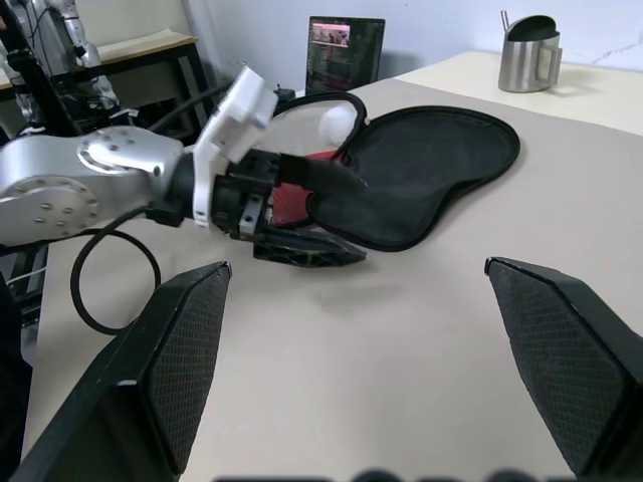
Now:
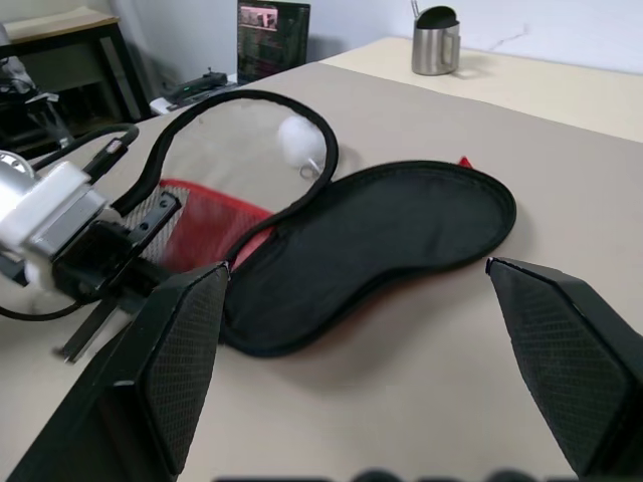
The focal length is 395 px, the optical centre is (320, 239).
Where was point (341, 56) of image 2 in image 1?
[416, 72]
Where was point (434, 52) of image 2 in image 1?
[527, 67]
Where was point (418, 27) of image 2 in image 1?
[509, 39]
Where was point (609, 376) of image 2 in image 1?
on the gripper
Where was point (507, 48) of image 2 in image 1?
[615, 61]
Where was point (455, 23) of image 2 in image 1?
[555, 34]
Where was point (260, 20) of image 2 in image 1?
[331, 37]
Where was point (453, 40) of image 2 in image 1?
[553, 53]
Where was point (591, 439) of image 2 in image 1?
on the gripper
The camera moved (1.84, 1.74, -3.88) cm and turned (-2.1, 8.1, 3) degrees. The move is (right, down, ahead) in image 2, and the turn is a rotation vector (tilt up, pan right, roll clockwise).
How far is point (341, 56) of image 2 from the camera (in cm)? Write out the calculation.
Match in image 1: (416, 72)
Lens distortion: small
With the camera's turn undone = (416, 72) rotated by (2.1, -8.1, -3) degrees = (350, 55)
Parallax in x = 350 - 341 = 9 px, too small to triangulate
Estimated depth ≈ 77.2 cm
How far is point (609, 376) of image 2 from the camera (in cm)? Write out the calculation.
Match in image 1: it moves with the camera, so can't triangulate
Estimated depth ≈ 6.1 cm
